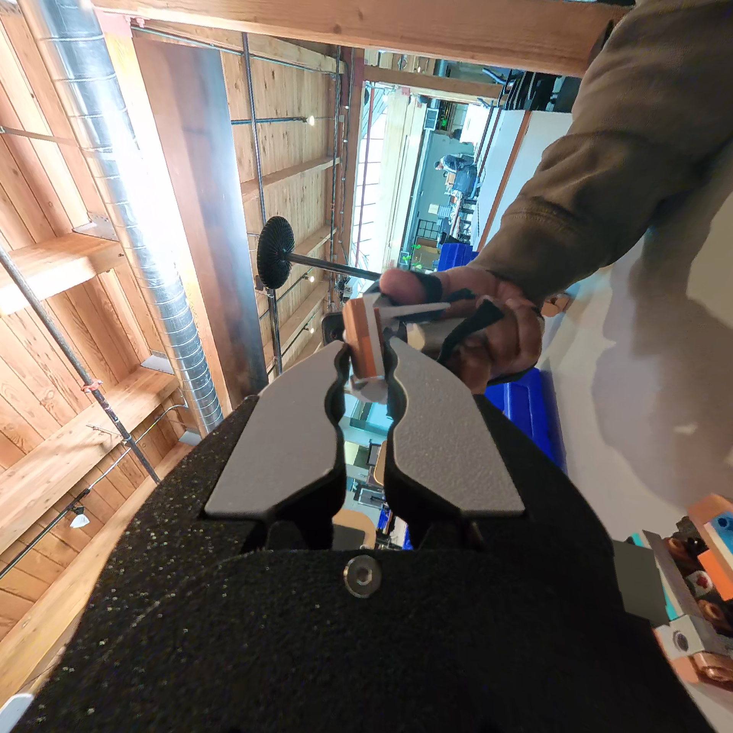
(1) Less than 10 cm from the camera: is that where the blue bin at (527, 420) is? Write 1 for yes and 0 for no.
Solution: 0
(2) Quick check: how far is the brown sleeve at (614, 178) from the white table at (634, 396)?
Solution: Roughly 160 mm.
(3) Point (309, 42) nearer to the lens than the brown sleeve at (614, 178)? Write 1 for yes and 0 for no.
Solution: 0
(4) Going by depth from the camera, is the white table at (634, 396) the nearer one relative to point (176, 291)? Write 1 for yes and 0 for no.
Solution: 1
